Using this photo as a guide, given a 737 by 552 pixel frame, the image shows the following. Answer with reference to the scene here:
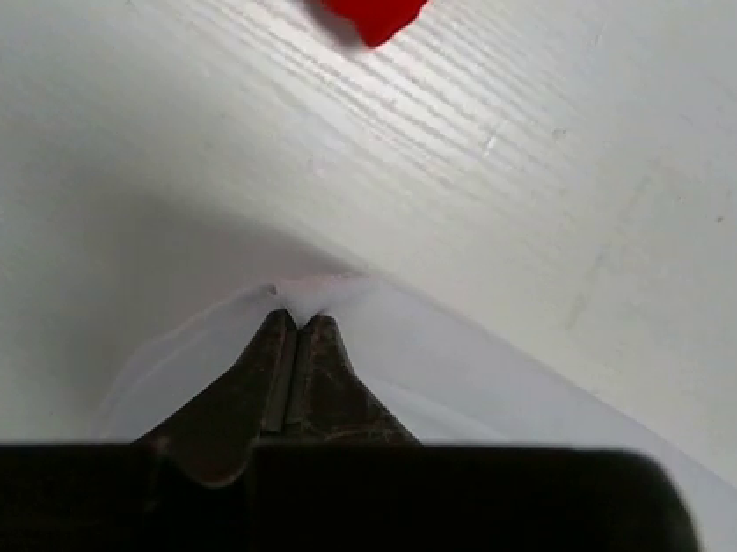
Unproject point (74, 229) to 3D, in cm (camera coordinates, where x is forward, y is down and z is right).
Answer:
(19.8, -1.4, -8.7)

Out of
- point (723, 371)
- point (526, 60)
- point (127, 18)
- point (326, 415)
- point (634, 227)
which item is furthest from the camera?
point (723, 371)

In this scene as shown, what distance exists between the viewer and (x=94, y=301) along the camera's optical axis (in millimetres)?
206

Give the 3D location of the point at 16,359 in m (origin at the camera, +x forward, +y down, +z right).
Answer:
(0.206, 0.026, -0.108)

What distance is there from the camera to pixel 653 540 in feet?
0.11

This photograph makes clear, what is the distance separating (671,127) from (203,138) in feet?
0.49

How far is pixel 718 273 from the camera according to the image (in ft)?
0.81

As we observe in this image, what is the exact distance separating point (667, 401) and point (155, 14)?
0.714 ft

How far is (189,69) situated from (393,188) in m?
0.07

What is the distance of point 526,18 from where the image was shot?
8.22 inches

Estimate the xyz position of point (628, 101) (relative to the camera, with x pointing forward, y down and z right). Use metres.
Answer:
(0.223, -0.056, 0.083)

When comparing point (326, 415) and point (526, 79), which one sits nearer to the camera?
point (326, 415)

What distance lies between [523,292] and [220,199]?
0.10 m

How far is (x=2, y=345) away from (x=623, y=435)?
0.703 ft

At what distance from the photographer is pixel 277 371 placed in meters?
0.11

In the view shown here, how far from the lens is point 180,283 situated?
0.21 meters

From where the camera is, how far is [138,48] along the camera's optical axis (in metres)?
0.19

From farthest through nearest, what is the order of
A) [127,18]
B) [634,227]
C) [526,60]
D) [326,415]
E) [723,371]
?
[723,371], [634,227], [526,60], [127,18], [326,415]

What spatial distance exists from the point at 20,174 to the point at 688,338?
0.23 m

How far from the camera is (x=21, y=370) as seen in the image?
20.7cm

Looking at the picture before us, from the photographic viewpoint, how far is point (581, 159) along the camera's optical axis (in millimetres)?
225

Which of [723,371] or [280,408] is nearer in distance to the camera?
[280,408]

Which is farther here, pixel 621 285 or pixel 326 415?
pixel 621 285
